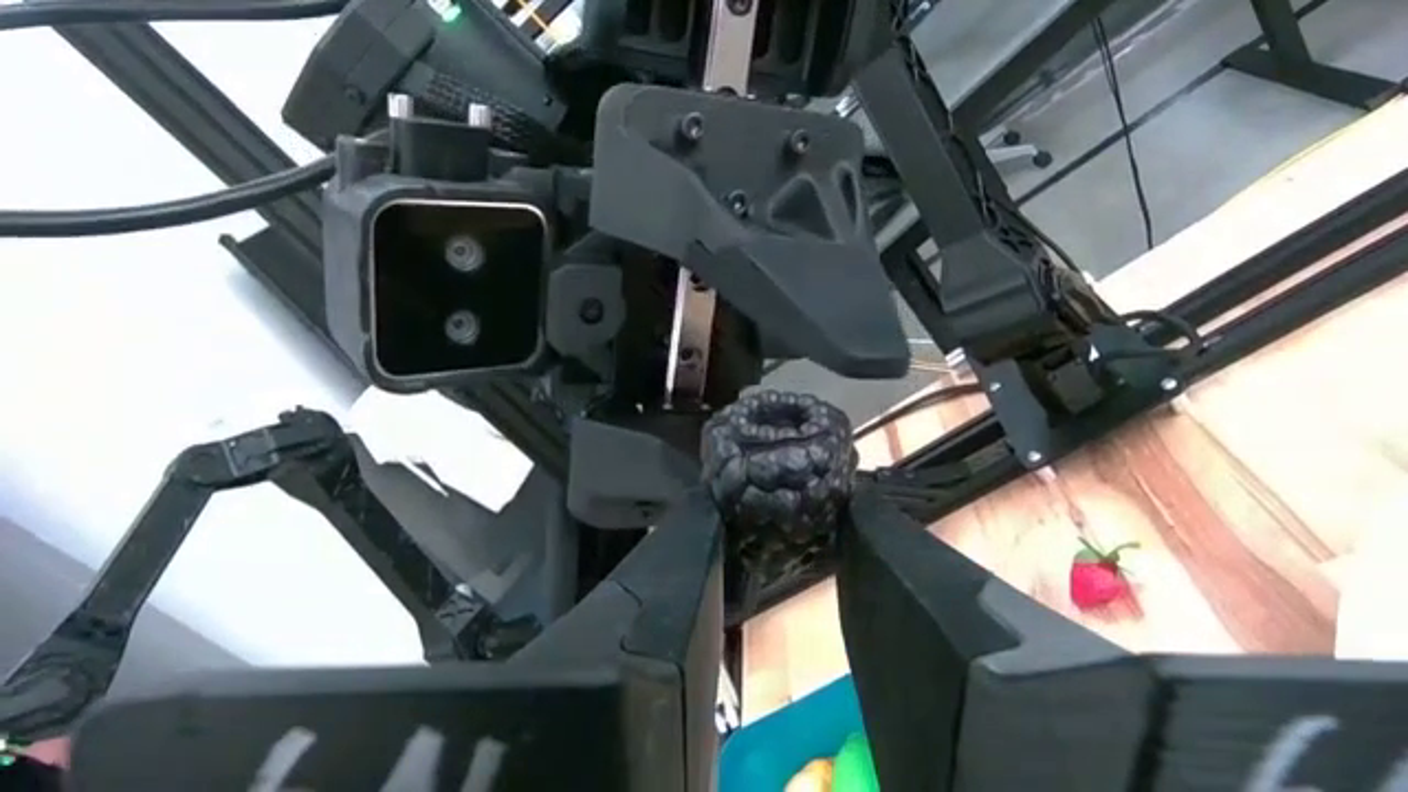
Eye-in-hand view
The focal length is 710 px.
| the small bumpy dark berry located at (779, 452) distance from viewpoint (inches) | 3.9 |
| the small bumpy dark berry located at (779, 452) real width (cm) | 2.1 |
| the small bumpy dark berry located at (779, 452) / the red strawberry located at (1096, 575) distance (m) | 0.436 |
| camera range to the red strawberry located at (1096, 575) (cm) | 45.2 |
